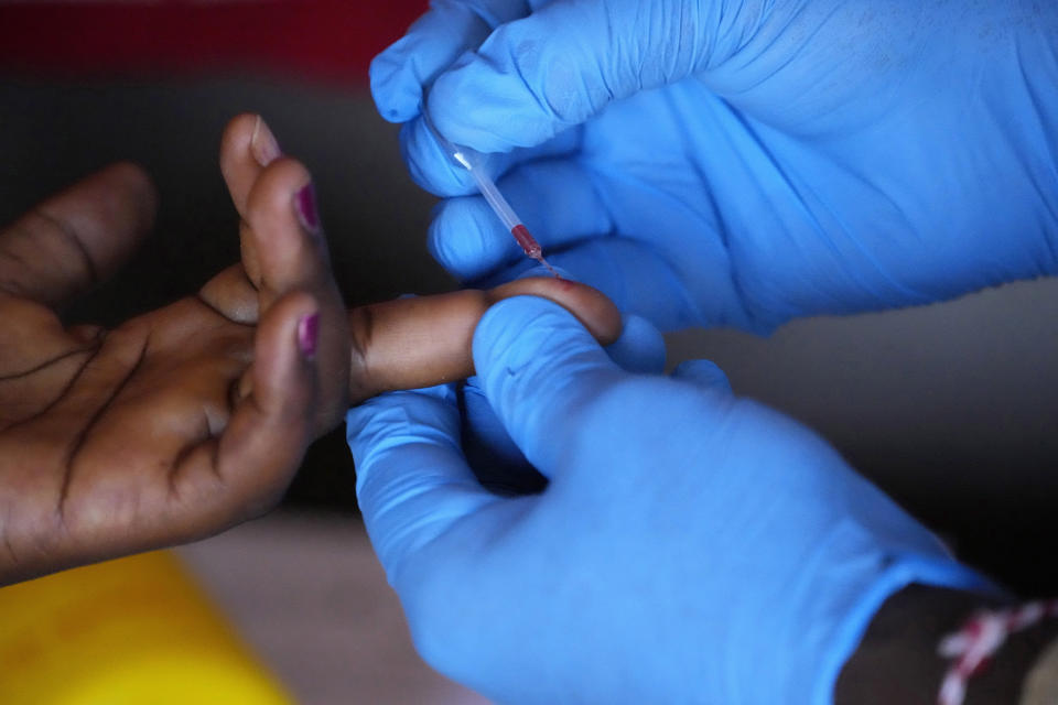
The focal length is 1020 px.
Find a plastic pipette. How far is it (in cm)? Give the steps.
Pixel: (488, 193)
Edge pixels: (424, 107), (557, 277)
Size in the image = sqrt((557 - 424)**2 + (277 - 107)**2) = 216 px
Actual size ~ 3.8 cm
Distance = focal length * actual size / size in the image = 1020 * 3.8 / 216 = 17.9 cm
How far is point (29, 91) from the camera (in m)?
0.231
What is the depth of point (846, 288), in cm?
20.7
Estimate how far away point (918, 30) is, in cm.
17.4
